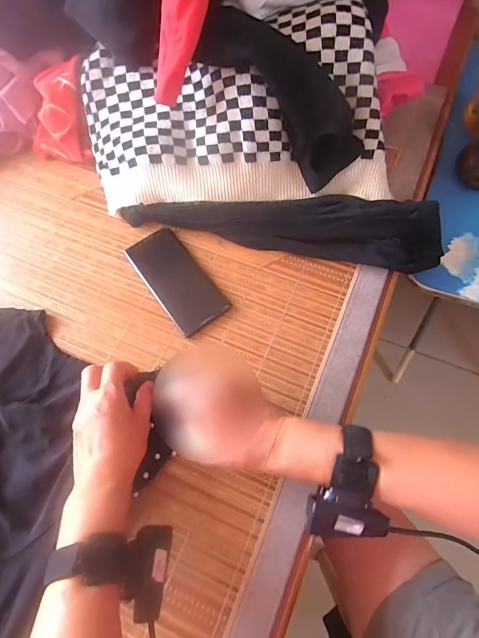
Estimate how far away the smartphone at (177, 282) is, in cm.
50.8
